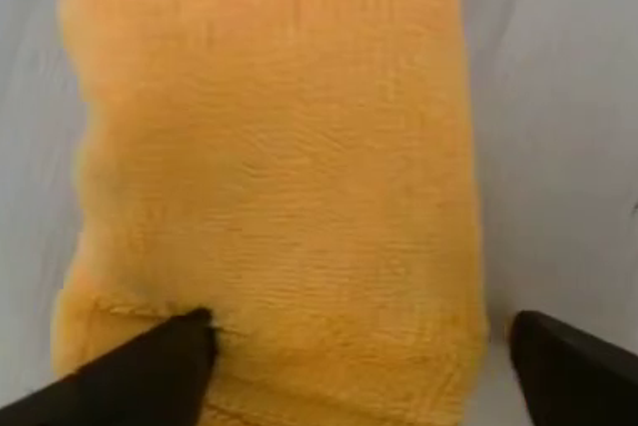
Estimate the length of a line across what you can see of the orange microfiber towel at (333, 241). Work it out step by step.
Physical span ≈ 7.9 cm
Opposite edges: (79, 241), (478, 241)
Span in the image = 478 − 79 = 399 px
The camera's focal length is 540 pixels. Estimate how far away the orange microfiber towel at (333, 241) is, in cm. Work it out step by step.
Depth = focal length × physical span ÷ span in the image = 540 × 7.9 ÷ 399 = 10.7 cm
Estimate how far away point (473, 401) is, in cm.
10.8
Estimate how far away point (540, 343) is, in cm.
9.4
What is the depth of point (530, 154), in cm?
10.2
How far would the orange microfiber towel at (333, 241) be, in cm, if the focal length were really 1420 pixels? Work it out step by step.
Depth = focal length × physical span ÷ span in the image = 1420 × 7.9 ÷ 399 = 28.1 cm
